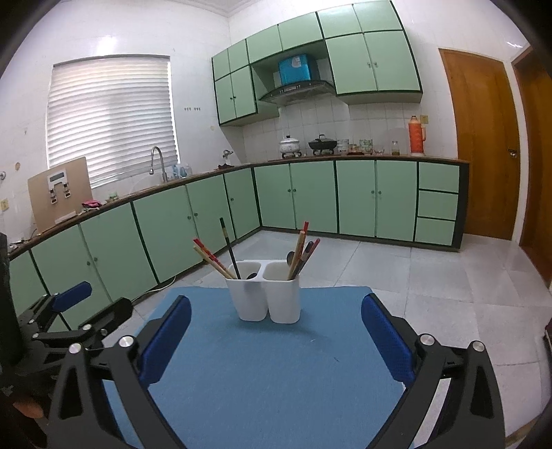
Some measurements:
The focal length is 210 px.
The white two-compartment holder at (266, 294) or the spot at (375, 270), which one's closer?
the white two-compartment holder at (266, 294)
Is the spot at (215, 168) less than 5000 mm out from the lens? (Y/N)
Y
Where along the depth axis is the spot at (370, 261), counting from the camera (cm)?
approximately 154.7 cm
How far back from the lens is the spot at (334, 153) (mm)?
approximately 2021 mm
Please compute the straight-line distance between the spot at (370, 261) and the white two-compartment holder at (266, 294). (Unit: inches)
approximately 53.9 in
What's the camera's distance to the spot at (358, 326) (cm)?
approximately 39.2 cm
